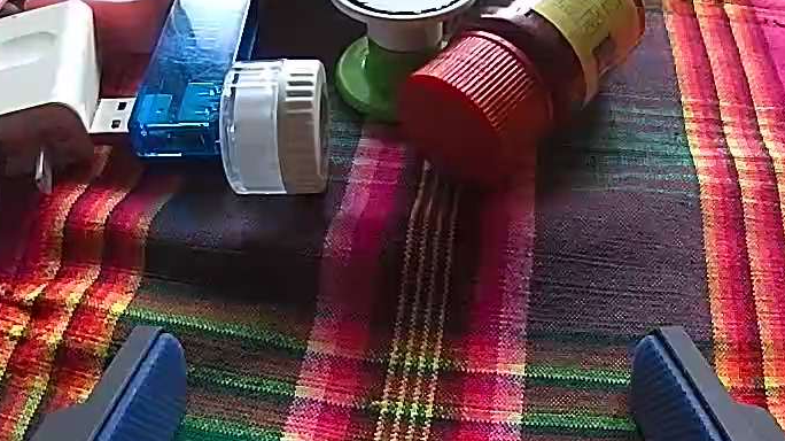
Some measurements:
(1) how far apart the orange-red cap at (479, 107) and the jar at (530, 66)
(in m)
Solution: I get 0.016 m.
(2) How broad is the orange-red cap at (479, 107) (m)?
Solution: I'd put it at 0.028 m.
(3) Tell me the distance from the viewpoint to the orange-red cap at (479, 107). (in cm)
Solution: About 12.9 cm from the camera.
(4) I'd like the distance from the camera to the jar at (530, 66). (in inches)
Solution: It's about 5.3 in away.
